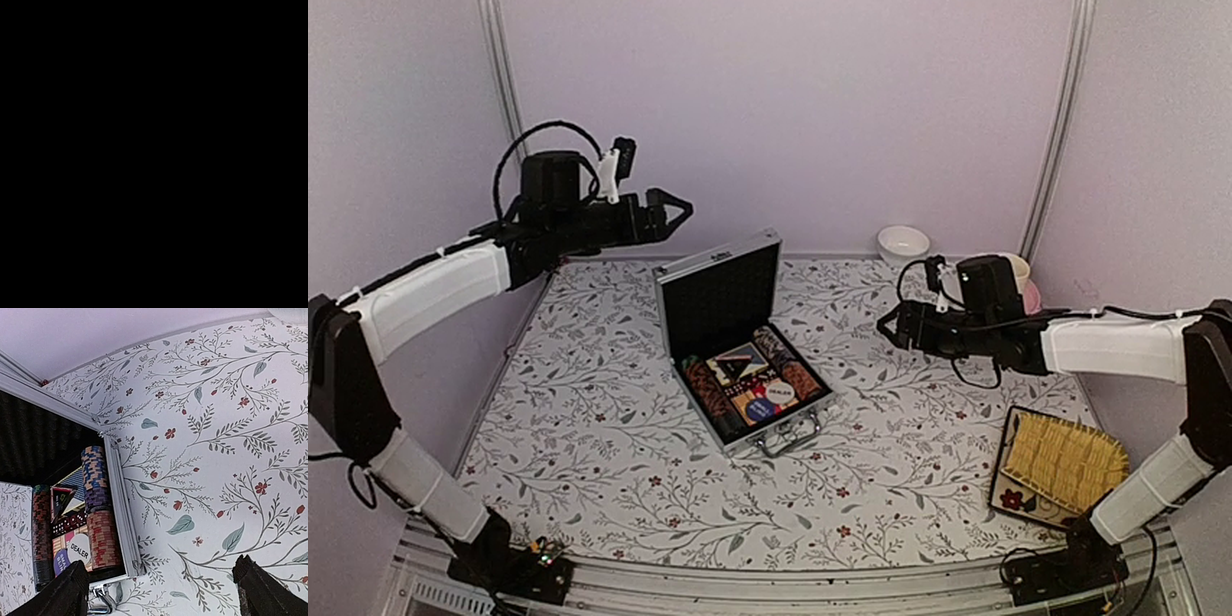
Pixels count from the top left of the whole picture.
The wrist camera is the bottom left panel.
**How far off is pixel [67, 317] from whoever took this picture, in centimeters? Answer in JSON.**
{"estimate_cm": 42.8}

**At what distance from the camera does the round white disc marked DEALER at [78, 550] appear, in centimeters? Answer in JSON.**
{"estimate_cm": 26.4}

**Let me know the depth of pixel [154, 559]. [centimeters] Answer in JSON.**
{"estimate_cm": 23.8}

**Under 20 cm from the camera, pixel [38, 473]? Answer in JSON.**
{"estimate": false}

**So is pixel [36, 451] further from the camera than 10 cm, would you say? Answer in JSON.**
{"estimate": true}

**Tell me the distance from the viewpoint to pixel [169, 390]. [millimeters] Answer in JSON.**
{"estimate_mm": 331}

